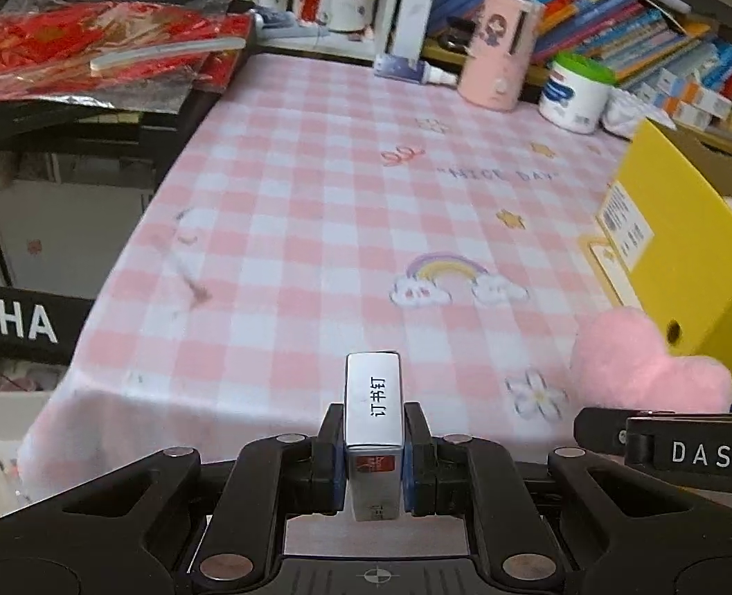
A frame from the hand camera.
In this photo, of point (43, 400) and point (607, 481), the one closer to the camera is point (607, 481).
The range from the camera to point (566, 108) is 0.659 metres.
The scene depth at point (518, 206) is 0.473 metres.
The camera sees point (84, 447) at a depth of 0.274 metres.
Point (602, 37) has a depth from the camera of 0.742 metres.
Taking depth into account, point (43, 400) and point (518, 206) are 0.897 metres apart.
Point (334, 239) is at a depth of 0.380 metres.
The direct distance between point (607, 481) and point (84, 447) works out to 0.294 metres.
